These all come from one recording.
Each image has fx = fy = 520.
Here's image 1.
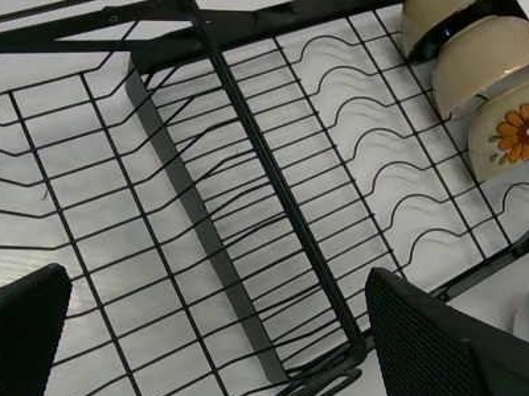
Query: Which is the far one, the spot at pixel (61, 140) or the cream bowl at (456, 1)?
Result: For the spot at pixel (61, 140) versus the cream bowl at (456, 1), the deeper object is the cream bowl at (456, 1).
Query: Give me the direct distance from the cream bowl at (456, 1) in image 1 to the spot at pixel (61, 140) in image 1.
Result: The distance of the cream bowl at (456, 1) in image 1 from the spot at pixel (61, 140) in image 1 is about 37.2 cm.
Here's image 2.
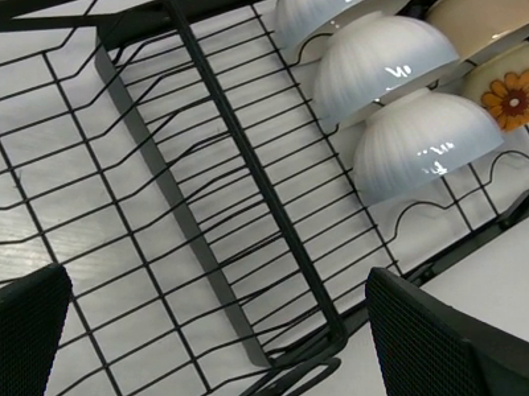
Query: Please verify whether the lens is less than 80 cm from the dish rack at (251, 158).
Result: yes
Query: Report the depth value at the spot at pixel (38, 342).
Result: The image puts the spot at pixel (38, 342) at a depth of 12.2 cm.
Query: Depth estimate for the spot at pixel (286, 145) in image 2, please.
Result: The spot at pixel (286, 145) in image 2 appears at a camera distance of 45.6 cm.
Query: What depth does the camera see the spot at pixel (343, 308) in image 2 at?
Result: Along the camera's viewing axis, the spot at pixel (343, 308) in image 2 is 44.0 cm out.
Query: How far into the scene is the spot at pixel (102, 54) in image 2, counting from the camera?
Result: Looking through the camera, the spot at pixel (102, 54) in image 2 is about 37.8 cm away.
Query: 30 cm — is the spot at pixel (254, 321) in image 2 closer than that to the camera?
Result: no
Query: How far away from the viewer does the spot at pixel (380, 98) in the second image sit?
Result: The spot at pixel (380, 98) in the second image lies at roughly 38.1 cm from the camera.
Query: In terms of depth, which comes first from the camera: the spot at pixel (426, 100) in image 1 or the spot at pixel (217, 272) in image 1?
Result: Between the spot at pixel (426, 100) in image 1 and the spot at pixel (217, 272) in image 1, the lens is nearest to the spot at pixel (217, 272) in image 1.
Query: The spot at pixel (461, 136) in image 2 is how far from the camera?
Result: The camera sees the spot at pixel (461, 136) in image 2 at a depth of 37.7 cm.
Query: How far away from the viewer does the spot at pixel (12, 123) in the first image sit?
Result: From where the picture was taken, the spot at pixel (12, 123) in the first image is about 40.5 cm away.
